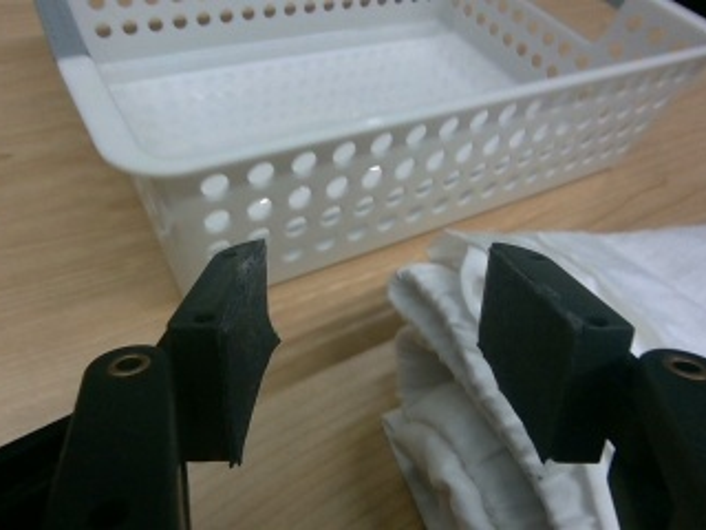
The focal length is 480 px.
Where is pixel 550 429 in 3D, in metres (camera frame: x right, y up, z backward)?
(0.032, -0.027, -0.078)

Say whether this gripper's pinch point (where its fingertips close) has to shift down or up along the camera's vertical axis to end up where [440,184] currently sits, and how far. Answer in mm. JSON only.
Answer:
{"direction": "up", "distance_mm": 42}

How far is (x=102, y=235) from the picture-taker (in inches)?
8.18

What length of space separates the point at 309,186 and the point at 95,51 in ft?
0.650

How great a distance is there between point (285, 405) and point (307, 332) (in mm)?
32

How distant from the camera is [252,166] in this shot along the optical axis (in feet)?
0.464

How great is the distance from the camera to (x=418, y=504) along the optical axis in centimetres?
15.6

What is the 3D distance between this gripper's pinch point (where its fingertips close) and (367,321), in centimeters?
9.0

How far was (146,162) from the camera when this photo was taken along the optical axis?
12.4 centimetres

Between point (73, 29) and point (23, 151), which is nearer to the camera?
point (73, 29)

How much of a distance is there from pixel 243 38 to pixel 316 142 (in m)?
0.209

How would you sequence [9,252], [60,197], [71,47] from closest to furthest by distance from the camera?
1. [71,47]
2. [9,252]
3. [60,197]

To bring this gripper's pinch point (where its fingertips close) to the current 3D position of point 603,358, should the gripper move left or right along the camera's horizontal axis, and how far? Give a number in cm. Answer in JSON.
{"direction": "right", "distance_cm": 3.3}

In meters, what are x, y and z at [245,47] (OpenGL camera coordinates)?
(-0.071, 0.144, -0.314)

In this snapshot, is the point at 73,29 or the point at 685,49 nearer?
the point at 73,29

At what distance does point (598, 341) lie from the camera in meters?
0.072

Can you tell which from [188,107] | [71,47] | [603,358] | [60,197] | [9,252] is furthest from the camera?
[188,107]

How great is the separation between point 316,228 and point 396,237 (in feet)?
0.172

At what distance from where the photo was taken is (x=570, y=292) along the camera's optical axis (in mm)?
82

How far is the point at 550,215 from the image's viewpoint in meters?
0.264

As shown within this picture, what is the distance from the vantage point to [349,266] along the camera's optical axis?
0.220 m

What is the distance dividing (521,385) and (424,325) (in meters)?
0.037

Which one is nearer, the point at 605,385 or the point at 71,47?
the point at 605,385

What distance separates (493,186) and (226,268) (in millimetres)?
177

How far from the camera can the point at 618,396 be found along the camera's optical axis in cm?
7.4

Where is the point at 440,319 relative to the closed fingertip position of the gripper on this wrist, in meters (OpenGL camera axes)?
(0.017, -0.006, -0.005)

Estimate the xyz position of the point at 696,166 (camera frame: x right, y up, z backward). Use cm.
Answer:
(22.1, 6.3, -31.6)
